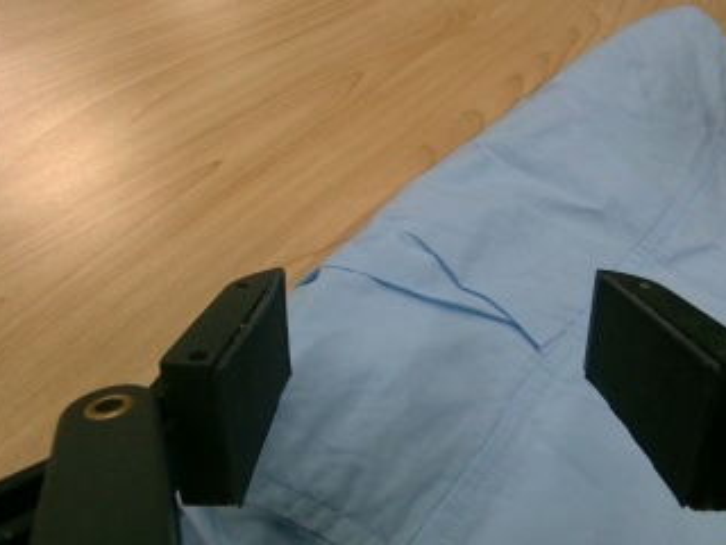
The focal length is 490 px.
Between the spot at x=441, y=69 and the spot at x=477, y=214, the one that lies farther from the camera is the spot at x=441, y=69.
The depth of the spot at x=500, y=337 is 153 mm.
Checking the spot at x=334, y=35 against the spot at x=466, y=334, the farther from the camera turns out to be the spot at x=334, y=35.
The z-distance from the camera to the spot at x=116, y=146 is 211 mm.
